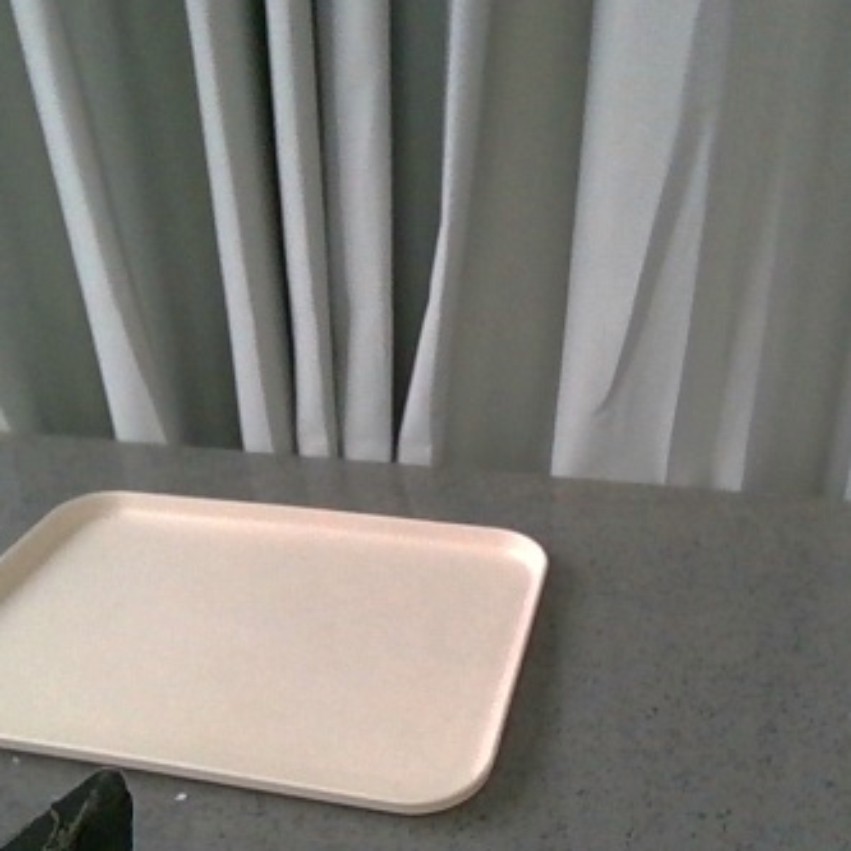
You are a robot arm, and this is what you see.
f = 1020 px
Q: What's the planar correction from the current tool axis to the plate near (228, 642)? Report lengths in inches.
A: left 5.3, then down 8.8
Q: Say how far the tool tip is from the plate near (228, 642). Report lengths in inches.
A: 17.6
